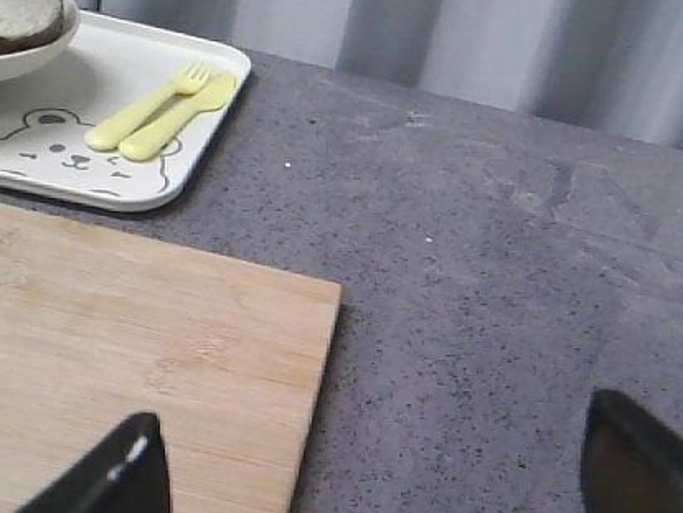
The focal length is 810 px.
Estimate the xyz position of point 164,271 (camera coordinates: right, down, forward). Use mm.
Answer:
(-90, 7, 417)

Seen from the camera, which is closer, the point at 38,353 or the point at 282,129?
the point at 38,353

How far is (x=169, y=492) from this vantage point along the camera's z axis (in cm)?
10.9

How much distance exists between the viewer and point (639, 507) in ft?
0.307

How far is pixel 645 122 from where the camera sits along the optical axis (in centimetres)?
71.6

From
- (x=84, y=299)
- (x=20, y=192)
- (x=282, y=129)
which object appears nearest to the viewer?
(x=84, y=299)

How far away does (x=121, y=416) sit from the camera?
337 millimetres

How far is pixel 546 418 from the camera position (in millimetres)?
404

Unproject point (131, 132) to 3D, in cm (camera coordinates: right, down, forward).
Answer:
(-13.9, -8.2, 54.3)

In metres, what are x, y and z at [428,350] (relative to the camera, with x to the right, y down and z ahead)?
(0.046, 0.050, 0.430)

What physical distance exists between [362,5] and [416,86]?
0.087 metres

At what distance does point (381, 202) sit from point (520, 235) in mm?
96

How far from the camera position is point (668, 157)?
2.288 feet

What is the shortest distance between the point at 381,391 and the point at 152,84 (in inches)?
13.26

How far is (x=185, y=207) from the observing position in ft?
1.637

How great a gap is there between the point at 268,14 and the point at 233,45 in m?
0.047

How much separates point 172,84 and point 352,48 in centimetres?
19.3

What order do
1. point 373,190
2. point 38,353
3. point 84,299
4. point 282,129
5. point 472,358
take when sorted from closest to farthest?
1. point 38,353
2. point 84,299
3. point 472,358
4. point 373,190
5. point 282,129

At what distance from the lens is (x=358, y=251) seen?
494 millimetres

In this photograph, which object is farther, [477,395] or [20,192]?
[20,192]

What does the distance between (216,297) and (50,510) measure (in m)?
0.322

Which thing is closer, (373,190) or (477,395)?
(477,395)

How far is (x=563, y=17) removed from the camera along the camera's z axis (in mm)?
684
